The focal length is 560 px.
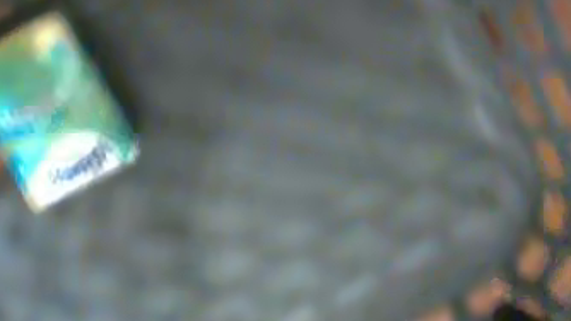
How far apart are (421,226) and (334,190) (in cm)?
5.0

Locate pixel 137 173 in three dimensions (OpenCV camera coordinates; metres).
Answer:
(-0.074, 0.006, 0.270)

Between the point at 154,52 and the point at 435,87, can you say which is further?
the point at 435,87

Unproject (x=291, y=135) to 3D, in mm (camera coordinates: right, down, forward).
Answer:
(2, -12, 279)

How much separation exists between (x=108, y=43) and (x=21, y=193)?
8.6 centimetres

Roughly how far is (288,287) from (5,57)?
0.584ft

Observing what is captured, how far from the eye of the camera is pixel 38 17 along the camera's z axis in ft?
0.79

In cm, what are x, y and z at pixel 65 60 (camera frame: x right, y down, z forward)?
(-9.6, -4.4, 23.3)

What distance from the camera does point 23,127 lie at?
23.2 cm

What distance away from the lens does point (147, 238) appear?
277 mm

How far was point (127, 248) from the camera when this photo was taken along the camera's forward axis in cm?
27.6

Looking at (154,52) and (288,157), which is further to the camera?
(288,157)

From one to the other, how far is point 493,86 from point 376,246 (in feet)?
0.33

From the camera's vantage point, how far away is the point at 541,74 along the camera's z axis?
253mm

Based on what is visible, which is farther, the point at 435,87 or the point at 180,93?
the point at 435,87

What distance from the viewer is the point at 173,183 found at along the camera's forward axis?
0.898 feet

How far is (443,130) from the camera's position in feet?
0.96

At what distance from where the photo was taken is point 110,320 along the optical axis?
0.924 feet

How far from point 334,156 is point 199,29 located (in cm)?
9.2

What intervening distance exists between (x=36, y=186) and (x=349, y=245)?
0.518 ft

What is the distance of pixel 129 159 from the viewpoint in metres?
0.27
